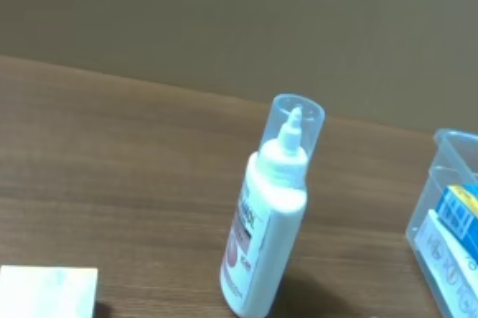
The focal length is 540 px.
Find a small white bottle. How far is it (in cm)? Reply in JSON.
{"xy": [274, 195], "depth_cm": 28.8}
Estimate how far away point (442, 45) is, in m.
0.618
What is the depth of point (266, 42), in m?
0.586
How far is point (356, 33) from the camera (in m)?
0.596
